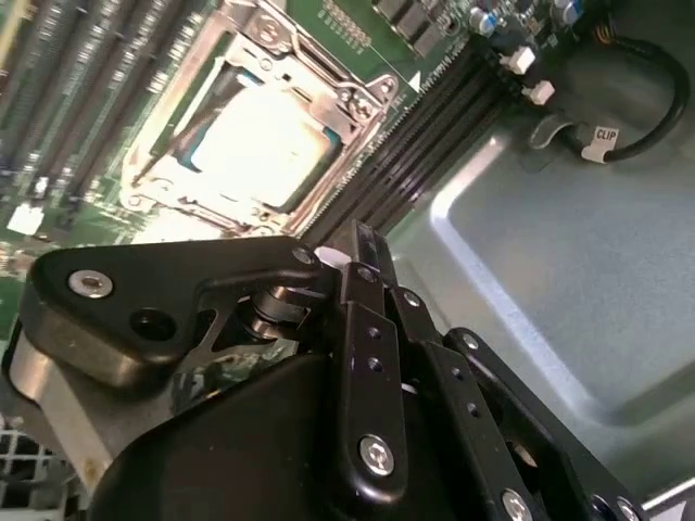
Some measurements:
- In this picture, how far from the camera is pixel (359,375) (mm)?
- 76 millimetres from the camera.
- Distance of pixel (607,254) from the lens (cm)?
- I'd say 15.7 centimetres.
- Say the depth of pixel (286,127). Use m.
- The depth is 0.160 metres.
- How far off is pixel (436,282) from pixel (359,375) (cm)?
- I'd say 13.3 centimetres.
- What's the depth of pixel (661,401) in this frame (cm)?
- The depth is 13.0 centimetres.
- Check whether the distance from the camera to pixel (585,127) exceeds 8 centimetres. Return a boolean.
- True
